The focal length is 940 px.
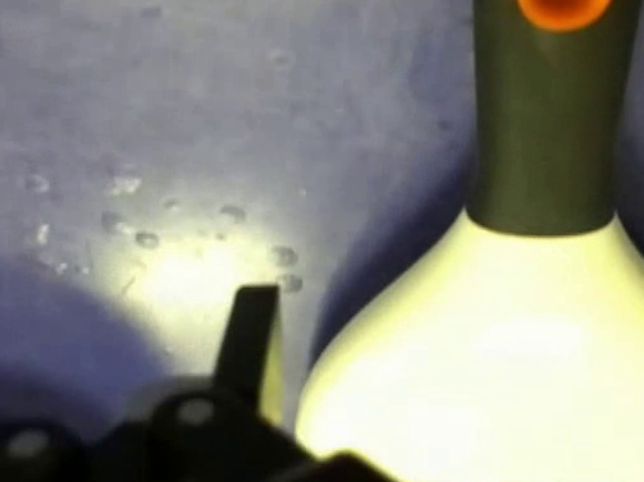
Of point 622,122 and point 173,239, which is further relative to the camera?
point 173,239

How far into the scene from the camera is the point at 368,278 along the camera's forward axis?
28.8 centimetres

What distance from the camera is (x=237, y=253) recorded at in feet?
0.939

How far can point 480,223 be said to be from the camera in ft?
0.790

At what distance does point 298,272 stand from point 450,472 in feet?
0.262

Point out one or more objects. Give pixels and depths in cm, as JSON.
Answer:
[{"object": "brush", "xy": [526, 366], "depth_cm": 26.5}]

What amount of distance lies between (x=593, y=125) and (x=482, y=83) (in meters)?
0.027

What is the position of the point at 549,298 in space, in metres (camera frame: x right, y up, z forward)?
(0.061, -0.015, 0.248)

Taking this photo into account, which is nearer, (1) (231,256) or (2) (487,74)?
(2) (487,74)

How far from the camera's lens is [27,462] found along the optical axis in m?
0.105

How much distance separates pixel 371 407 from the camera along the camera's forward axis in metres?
0.290

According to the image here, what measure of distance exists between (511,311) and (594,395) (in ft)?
0.136

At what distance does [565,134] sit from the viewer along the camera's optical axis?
0.688 feet

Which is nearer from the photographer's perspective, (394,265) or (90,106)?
(90,106)

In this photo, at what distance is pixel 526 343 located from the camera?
259mm

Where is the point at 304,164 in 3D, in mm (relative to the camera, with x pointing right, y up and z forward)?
(-5, 21, 258)

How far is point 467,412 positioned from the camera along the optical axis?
28.1cm

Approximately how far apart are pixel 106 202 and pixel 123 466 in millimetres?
170
